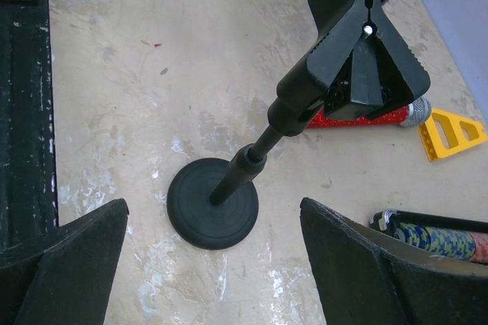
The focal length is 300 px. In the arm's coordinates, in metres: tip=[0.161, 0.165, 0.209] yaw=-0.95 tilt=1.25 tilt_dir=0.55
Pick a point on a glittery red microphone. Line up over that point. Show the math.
Glittery red microphone: at (409, 116)
Where the gripper would land: (173, 268)
Offset right in the picture ≈ 0.332 m
Offset up in the picture ≈ 0.216 m
Picture right, in the arm's axes = (cos(yaw), sin(yaw)) = (cos(-0.95), sin(-0.95)) = (0.582, -0.813)
Picture up, in the arm's axes = (-sin(yaw), cos(yaw)) = (0.813, 0.582)
Move = offset right × picture right + offset up × picture up = 0.332 × (0.582, -0.813) + 0.216 × (0.813, 0.582) = (0.369, -0.144) m
New position = tip + move = (0.161, 0.165) + (0.369, -0.144) = (0.530, 0.021) m
Distance to move = √(0.369² + (-0.144)²) = 0.396 m
Lined up before the move (within 0.02 m)? 0.396 ≥ 0.02, so no
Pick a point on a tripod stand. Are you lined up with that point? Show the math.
Tripod stand: at (358, 76)
Where the gripper would land: (173, 268)
Offset right in the picture ≈ 0.041 m
Offset up in the picture ≈ 0.040 m
Picture right, in the arm's axes = (cos(yaw), sin(yaw)) = (cos(-0.95), sin(-0.95)) = (0.582, -0.813)
Picture up, in the arm's axes = (-sin(yaw), cos(yaw)) = (0.813, 0.582)
Move = offset right × picture right + offset up × picture up = 0.041 × (0.582, -0.813) + 0.040 × (0.813, 0.582) = (0.056, -0.010) m
New position = tip + move = (0.161, 0.165) + (0.056, -0.010) = (0.217, 0.155) m
Distance to move = √(0.056² + (-0.010)²) = 0.057 m
Lined up (within 0.02 m)? 0.057 ≥ 0.02, so no
